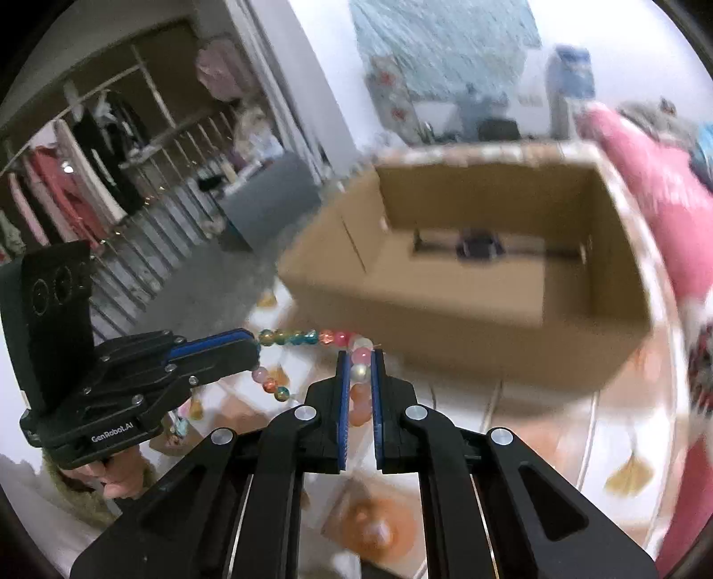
Work out how far the spot at pixel <446, 130> is from the camera's viewpoint.
approximately 1.8 m
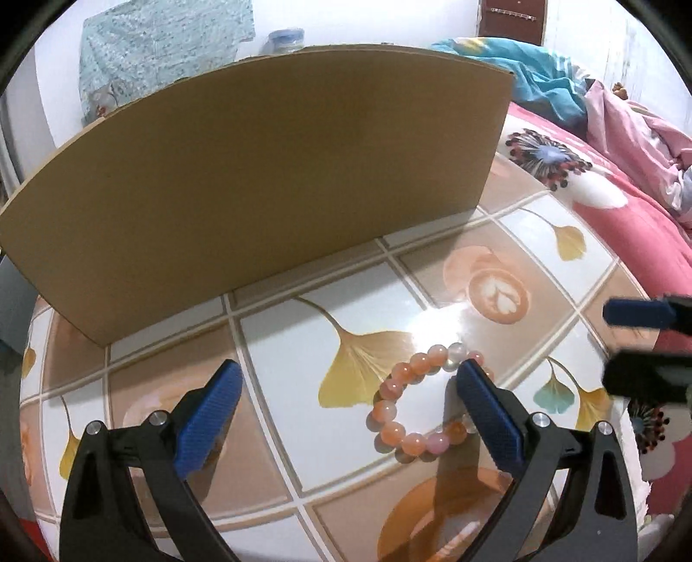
Work out how far the spot at pixel <401, 366> is from the camera's viewpoint.
approximately 0.1 m
